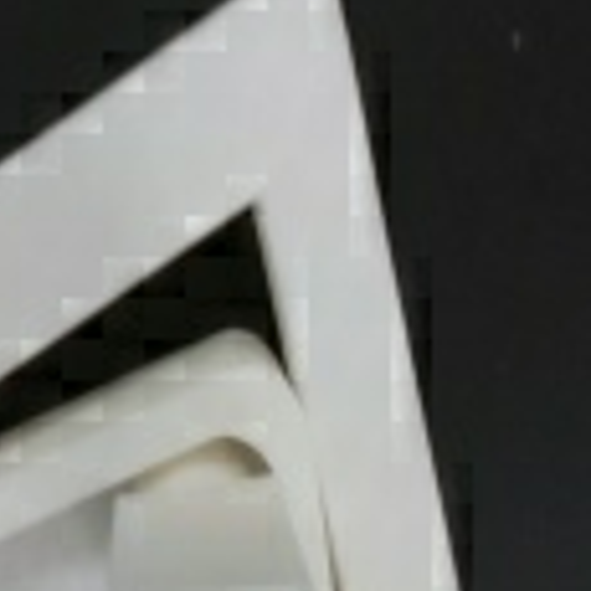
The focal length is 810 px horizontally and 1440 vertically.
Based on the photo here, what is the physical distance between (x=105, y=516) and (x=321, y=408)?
53mm

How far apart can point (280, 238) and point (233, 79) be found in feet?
0.06

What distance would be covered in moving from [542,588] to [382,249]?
0.07 m

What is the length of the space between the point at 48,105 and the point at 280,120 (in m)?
0.05

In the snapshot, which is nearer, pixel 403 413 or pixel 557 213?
pixel 403 413

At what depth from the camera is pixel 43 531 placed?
172mm

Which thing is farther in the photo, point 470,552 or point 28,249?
point 470,552

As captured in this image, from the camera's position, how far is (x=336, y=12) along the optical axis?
0.15 m

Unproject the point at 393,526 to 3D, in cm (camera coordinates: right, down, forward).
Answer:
(1.8, 2.5, 15.5)

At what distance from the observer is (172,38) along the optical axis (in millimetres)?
171

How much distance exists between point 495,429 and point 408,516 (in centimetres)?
4.0

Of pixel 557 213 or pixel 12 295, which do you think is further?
pixel 557 213

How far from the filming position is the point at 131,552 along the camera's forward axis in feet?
0.38

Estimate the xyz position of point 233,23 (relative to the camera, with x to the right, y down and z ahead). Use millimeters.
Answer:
(-11, -27, 146)

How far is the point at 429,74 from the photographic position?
0.589 feet

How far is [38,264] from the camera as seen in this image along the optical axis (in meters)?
0.14

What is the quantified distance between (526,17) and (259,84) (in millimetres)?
66

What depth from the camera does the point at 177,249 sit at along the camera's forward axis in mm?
147

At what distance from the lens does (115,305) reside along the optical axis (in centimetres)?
17.1

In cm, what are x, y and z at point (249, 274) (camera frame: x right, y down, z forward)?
(-1.0, -0.3, 17.5)

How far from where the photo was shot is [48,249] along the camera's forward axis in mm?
144
